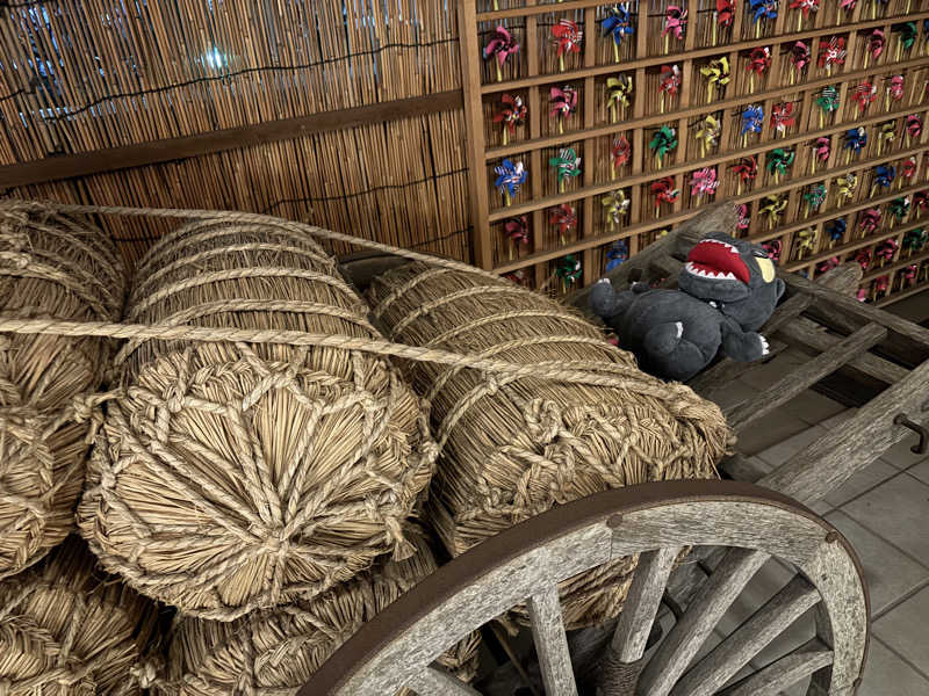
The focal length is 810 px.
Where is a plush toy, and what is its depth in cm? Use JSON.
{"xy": [697, 309], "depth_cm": 169.1}
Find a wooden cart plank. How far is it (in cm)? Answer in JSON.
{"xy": [805, 376], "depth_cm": 162.8}
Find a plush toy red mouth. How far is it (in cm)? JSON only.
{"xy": [717, 261], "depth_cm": 173.3}
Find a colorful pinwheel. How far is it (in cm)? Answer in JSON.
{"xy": [501, 49], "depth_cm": 192.7}
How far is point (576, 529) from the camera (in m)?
1.00
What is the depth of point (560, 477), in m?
1.11
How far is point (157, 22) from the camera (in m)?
1.57
